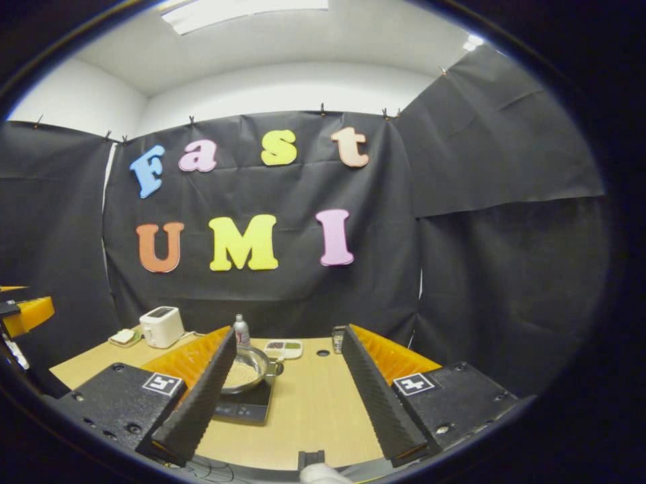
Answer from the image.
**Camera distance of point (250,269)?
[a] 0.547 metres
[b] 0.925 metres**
[b] 0.925 metres

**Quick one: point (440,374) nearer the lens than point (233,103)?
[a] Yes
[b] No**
[a] Yes

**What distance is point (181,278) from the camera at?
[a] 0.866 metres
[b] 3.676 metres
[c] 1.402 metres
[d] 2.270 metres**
[a] 0.866 metres

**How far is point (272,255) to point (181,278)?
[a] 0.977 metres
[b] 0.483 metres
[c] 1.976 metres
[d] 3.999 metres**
[b] 0.483 metres

